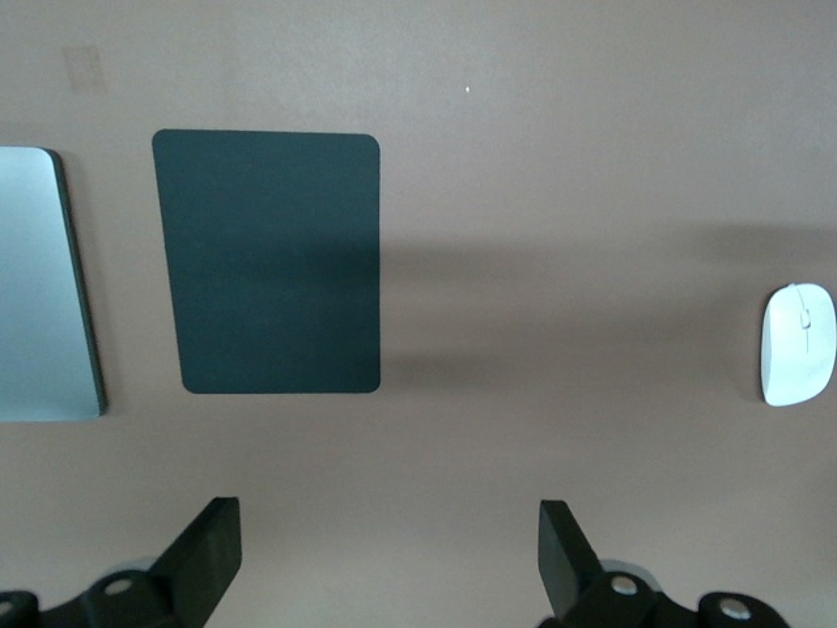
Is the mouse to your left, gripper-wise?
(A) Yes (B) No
B
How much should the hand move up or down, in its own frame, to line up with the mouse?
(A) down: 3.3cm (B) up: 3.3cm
B
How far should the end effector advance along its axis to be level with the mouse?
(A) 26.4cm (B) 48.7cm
A
